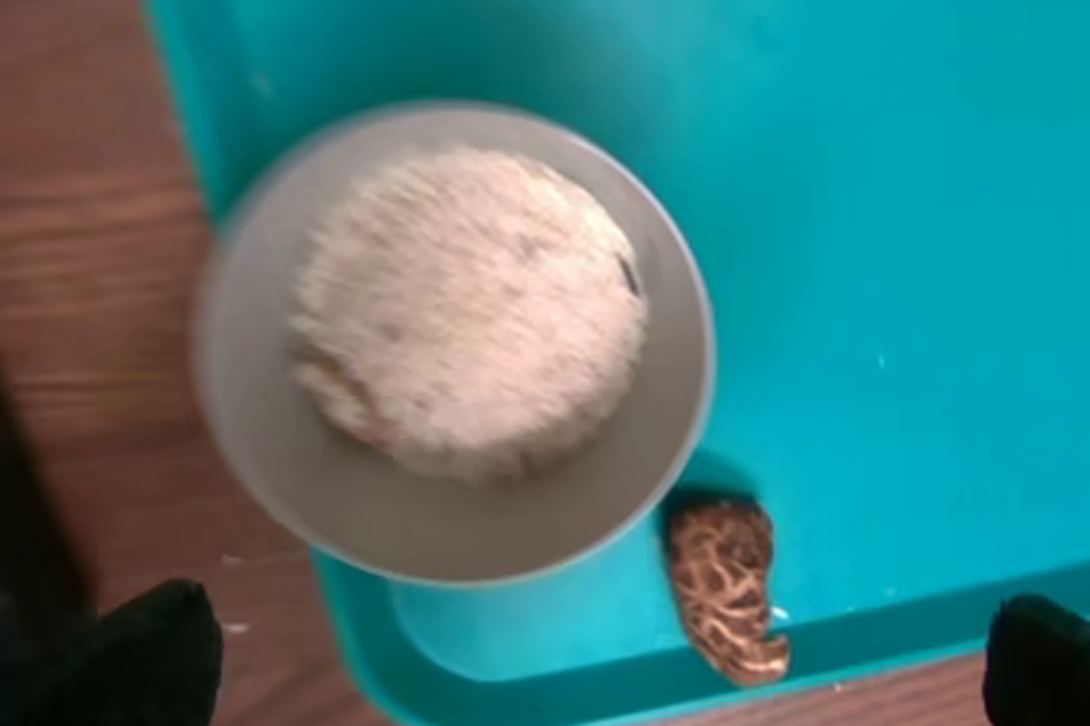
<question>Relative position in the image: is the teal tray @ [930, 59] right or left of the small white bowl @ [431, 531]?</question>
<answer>right</answer>
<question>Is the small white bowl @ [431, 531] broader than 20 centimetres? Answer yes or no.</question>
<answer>No</answer>
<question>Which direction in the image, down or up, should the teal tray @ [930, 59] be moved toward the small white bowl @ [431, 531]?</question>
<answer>down</answer>
